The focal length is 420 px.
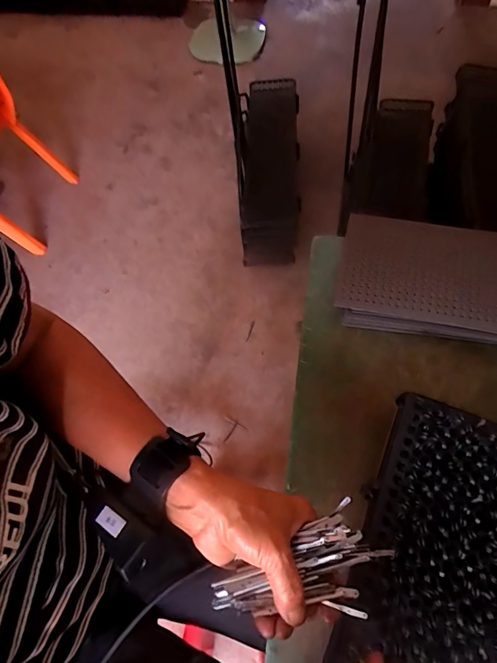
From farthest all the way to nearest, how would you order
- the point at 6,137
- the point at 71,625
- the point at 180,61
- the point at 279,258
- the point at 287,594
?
the point at 180,61, the point at 6,137, the point at 279,258, the point at 71,625, the point at 287,594

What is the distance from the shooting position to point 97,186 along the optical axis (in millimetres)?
1432

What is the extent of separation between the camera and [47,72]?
1.686 metres

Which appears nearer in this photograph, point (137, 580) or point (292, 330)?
point (137, 580)

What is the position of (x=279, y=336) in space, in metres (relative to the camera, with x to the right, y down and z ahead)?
(0.087, 0.014, 1.157)

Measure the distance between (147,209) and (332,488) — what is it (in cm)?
117.3

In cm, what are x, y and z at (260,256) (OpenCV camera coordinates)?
(3.3, -20.6, 117.8)

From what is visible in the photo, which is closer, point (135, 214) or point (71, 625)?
point (71, 625)

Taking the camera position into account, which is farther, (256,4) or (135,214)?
(256,4)

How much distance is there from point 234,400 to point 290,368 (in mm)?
167

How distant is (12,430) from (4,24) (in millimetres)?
2070

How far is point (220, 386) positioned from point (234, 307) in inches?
8.91

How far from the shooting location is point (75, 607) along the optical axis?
348 mm

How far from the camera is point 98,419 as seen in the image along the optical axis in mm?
324

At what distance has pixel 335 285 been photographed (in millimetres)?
513

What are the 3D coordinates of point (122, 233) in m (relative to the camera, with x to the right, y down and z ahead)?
(-0.388, -0.300, 1.324)

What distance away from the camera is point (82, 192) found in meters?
1.418

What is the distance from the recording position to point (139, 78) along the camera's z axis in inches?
63.62

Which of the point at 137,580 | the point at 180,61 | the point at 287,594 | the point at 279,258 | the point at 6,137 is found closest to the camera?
the point at 287,594

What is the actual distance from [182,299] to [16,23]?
1.437 m

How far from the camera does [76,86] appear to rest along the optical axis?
1630 millimetres

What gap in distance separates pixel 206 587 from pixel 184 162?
4.482 feet

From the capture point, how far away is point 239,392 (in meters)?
1.091
